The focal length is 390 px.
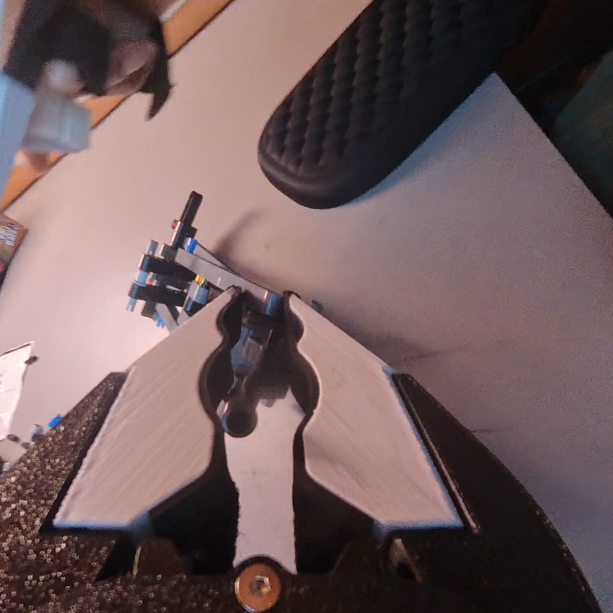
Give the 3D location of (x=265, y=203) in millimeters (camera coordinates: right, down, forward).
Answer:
(-33, -75, 296)

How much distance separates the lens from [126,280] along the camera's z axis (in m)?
0.348

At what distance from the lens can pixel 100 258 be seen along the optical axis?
0.395 meters

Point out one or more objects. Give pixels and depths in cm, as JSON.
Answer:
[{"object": "black padded armrest", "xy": [399, 84], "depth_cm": 24.8}]

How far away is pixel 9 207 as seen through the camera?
0.659 meters

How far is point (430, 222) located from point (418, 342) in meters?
0.067

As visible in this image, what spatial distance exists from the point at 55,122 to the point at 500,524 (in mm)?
221

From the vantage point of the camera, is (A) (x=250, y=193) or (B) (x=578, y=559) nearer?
(B) (x=578, y=559)

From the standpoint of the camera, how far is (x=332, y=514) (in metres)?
0.068

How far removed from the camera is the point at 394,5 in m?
0.288

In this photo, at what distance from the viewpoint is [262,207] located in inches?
11.63

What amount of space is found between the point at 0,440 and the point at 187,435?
382 millimetres

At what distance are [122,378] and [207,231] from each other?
9.58 inches

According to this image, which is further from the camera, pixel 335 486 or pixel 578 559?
pixel 578 559

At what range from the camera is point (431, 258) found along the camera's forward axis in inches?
8.14

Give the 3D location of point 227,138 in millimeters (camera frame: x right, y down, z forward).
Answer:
(-76, -152, 369)

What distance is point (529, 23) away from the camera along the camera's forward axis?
23.9cm
